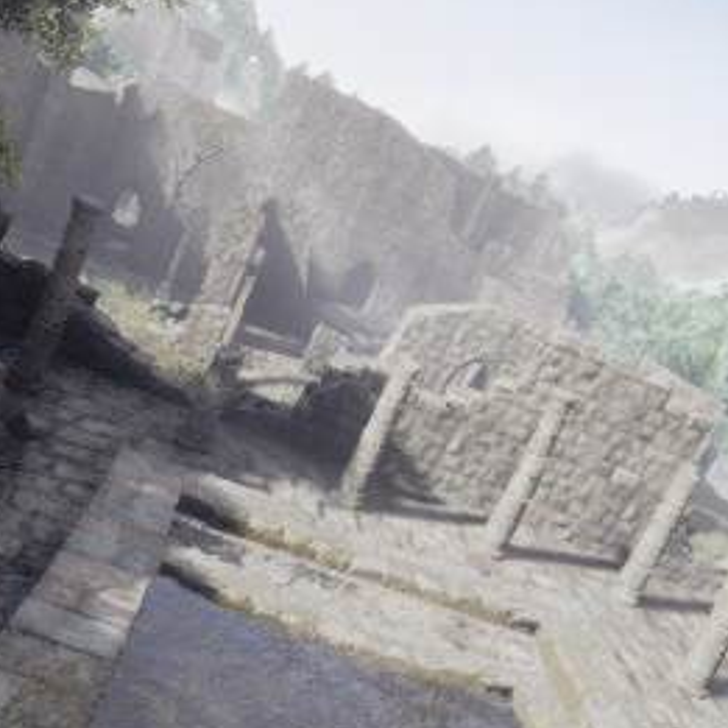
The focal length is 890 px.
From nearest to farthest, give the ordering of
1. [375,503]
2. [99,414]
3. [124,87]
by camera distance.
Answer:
1. [99,414]
2. [375,503]
3. [124,87]

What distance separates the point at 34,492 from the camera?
14215mm

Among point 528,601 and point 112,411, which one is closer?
point 528,601

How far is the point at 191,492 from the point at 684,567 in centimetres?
1395

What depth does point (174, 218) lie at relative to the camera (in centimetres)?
5072

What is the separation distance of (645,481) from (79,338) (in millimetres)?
14108

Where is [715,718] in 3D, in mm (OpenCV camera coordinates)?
(6570, 6603, 16011)

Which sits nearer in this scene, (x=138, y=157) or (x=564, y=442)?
(x=564, y=442)

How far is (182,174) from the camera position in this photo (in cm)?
4989

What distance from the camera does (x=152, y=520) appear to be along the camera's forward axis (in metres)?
14.1

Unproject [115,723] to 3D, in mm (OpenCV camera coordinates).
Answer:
(-2792, 4111, 10275)

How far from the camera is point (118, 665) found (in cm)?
1126

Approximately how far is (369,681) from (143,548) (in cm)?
388

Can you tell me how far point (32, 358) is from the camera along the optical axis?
1788 centimetres

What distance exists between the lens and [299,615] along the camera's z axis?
1445cm

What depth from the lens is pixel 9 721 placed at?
884 cm

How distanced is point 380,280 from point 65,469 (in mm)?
38428

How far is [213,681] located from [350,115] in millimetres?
42706

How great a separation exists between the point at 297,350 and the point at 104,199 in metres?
16.2

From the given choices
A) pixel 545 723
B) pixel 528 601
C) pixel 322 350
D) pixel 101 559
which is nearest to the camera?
pixel 101 559

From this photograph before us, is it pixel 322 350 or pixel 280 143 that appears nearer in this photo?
pixel 322 350

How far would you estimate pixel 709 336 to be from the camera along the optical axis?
4457 cm

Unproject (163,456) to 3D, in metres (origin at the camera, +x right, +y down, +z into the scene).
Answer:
(-3.87, 1.83, 17.74)
